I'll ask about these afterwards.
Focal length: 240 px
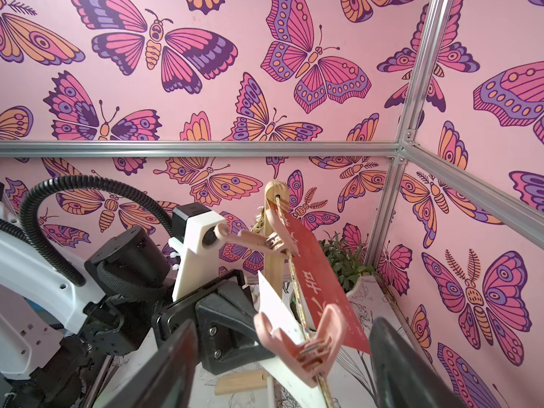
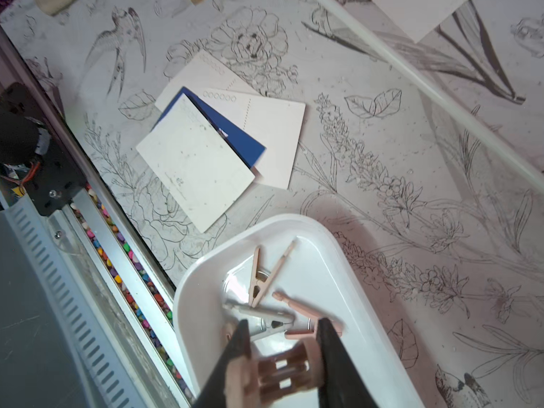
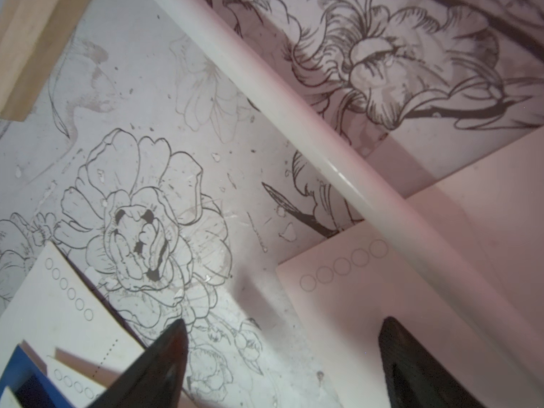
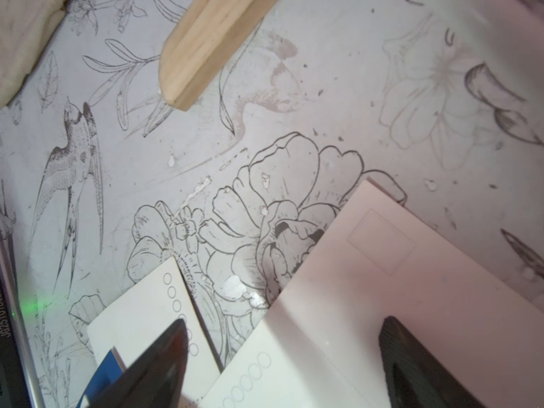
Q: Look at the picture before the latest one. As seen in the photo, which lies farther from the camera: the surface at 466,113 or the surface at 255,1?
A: surface at 255,1
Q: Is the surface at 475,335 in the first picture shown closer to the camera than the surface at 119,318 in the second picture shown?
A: No
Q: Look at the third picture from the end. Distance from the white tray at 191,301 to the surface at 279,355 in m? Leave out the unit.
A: 0.197
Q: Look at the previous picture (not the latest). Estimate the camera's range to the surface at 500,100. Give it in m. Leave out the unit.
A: 0.082
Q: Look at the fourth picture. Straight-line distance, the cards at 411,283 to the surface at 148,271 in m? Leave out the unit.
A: 0.150
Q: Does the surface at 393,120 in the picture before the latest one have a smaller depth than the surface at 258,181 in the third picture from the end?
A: Yes
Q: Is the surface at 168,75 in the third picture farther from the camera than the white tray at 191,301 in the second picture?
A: No
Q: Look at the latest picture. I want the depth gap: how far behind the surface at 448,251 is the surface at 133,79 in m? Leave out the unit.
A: 0.080
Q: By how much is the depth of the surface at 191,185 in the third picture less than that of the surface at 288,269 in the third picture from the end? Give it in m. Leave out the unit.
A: 0.155
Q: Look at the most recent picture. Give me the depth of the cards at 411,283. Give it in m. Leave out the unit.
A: 0.093
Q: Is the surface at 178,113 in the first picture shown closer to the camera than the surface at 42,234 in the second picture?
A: No
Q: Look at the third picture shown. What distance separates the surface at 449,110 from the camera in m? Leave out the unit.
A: 0.086
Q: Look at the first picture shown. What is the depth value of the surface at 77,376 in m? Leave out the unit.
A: 0.511
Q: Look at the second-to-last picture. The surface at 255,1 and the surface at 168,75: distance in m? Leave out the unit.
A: 0.053
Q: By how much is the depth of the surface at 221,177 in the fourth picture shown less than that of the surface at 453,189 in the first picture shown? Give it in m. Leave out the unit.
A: 0.360
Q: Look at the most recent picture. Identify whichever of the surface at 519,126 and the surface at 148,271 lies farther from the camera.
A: surface at 148,271
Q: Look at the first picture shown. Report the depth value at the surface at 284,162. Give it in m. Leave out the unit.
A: 0.643
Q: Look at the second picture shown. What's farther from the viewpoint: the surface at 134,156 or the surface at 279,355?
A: surface at 134,156
